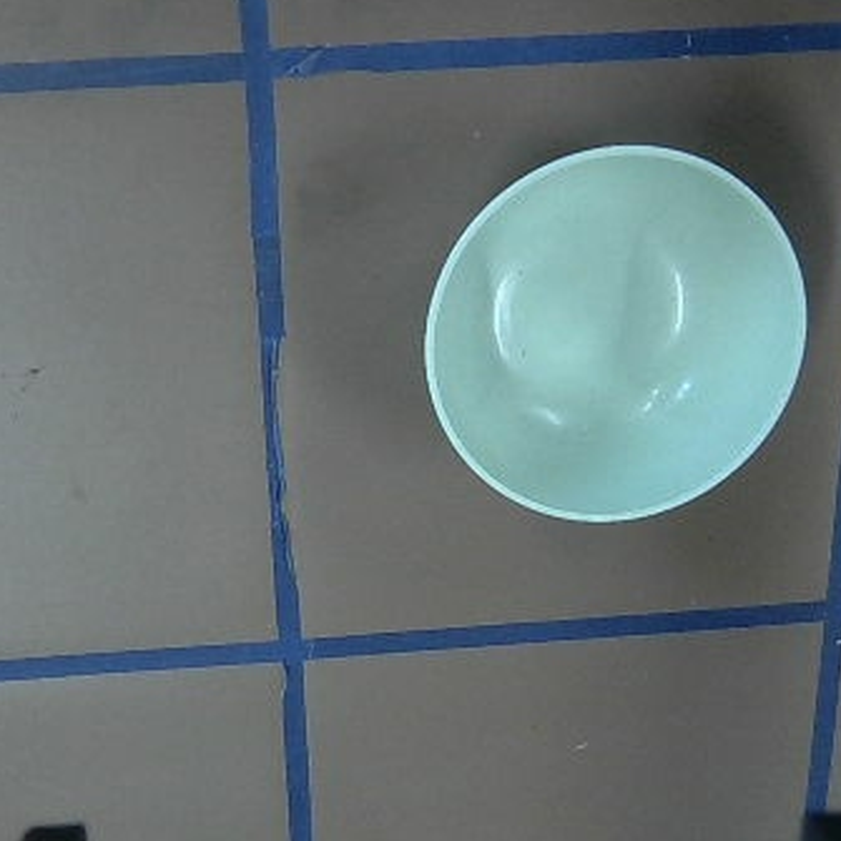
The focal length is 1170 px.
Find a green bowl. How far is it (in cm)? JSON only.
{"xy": [616, 310], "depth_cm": 45.8}
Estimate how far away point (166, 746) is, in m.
0.52
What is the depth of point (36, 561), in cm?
48.4
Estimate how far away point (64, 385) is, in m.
0.46
